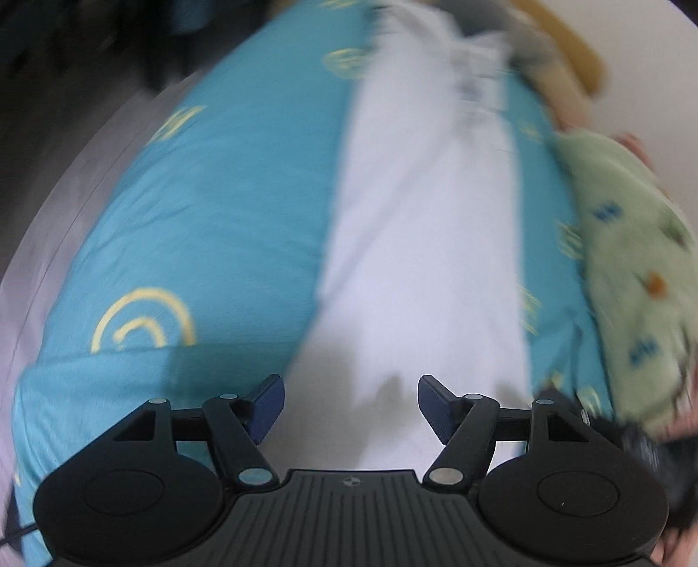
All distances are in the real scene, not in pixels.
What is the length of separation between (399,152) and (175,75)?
2.671 feet

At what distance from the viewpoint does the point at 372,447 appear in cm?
20.3

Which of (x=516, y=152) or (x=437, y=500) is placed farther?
(x=516, y=152)

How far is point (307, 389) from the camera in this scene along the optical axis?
198 mm

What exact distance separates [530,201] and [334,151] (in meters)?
0.290

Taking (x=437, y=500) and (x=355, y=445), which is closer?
(x=437, y=500)

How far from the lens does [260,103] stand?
0.827 ft

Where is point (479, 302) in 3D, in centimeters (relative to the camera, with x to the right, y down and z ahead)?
(10.6, 0.6, 26.7)

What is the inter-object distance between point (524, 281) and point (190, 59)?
92.6 cm

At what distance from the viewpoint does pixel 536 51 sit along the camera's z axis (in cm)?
48.6

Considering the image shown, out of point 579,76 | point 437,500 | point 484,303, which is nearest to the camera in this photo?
point 437,500

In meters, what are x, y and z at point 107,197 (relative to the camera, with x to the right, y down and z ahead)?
(-0.532, -0.209, 0.517)

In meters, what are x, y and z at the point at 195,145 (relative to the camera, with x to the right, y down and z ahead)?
(-0.130, -0.121, 0.219)

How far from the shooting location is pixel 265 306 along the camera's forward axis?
203 mm

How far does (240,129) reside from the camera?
0.236 meters

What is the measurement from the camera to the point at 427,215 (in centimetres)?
27.2

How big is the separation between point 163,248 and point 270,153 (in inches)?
4.50

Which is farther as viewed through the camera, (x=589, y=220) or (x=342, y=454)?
(x=589, y=220)

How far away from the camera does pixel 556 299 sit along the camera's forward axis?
1.167 ft

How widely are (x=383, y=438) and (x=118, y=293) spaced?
20.3 cm

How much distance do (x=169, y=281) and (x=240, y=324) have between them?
0.181ft

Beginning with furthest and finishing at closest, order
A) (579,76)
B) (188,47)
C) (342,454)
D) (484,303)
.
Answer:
(579,76) → (188,47) → (484,303) → (342,454)

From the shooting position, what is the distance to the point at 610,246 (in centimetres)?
40.1
